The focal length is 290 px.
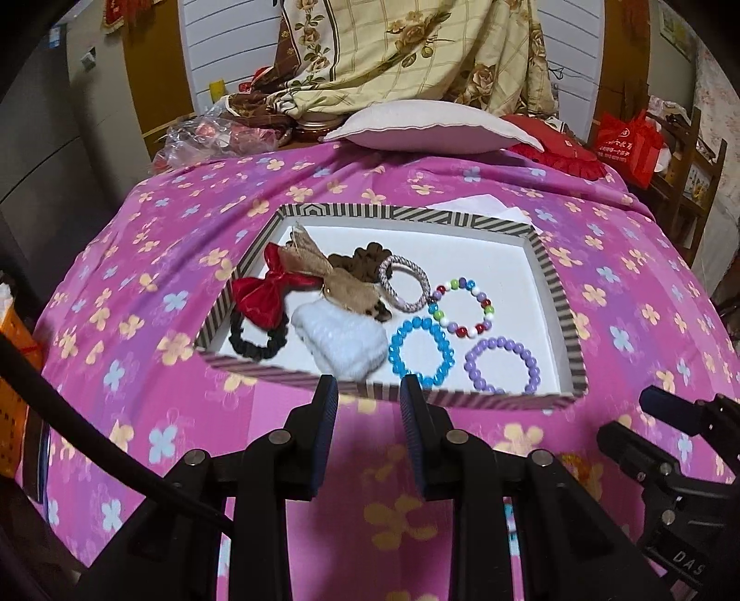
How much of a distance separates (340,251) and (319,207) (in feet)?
0.230

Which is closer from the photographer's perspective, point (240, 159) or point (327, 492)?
point (327, 492)

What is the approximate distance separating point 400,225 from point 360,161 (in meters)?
0.236

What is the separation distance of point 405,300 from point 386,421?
122 millimetres

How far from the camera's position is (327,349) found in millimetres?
196

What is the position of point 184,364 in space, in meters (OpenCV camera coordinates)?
(-0.186, 0.055, 0.237)

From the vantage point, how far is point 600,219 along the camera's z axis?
405 millimetres

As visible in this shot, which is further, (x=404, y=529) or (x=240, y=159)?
(x=240, y=159)

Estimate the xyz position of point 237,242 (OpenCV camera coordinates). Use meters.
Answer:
(-0.184, -0.095, 0.358)

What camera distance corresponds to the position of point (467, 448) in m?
0.071

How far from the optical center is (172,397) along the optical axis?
21.4cm

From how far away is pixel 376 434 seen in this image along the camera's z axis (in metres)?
0.199

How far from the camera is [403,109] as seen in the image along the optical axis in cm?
43.7

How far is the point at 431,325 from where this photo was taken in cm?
25.3

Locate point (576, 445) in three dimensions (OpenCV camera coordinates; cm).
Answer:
(17.4, 11.4, 17.4)

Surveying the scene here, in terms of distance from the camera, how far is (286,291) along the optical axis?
291mm

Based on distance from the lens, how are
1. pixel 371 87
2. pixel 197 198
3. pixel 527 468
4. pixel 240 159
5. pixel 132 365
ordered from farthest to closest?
1. pixel 371 87
2. pixel 240 159
3. pixel 197 198
4. pixel 132 365
5. pixel 527 468

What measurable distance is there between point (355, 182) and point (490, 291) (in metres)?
0.293

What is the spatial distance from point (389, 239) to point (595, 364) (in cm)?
27.9

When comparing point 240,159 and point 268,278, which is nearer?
point 268,278

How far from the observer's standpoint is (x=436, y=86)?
620mm

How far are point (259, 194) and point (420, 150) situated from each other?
31.4cm

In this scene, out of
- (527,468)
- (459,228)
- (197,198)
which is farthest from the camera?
(197,198)
